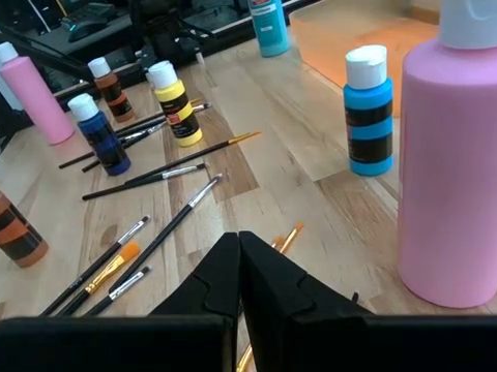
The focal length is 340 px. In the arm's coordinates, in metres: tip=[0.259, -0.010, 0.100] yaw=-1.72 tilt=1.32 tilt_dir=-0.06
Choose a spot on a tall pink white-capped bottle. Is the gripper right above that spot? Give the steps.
Tall pink white-capped bottle: at (464, 155)
Where the gripper would land: below the image
Gap right in the image: about 0.087 m
Gap up in the image: about 0.032 m
Image right, in the arm's axes = (cos(yaw), sin(yaw)) = (cos(-1.72), sin(-1.72)) = (-0.149, -0.989)
Image up, in the arm's axes = (-sin(yaw), cos(yaw)) = (0.989, -0.149)
Move = gap right * image right + gap up * image up = 0.087 * (-0.149, -0.989) + 0.032 * (0.989, -0.149) = (0.019, -0.091) m
Target = tip + move = (0.259, -0.010) + (0.019, -0.091) = (0.278, -0.101) m
Distance to move = sqrt(0.019^2 + (-0.091)^2) = 0.093 m
Lined up (within 0.02 m)? 0.093 >= 0.02, so no
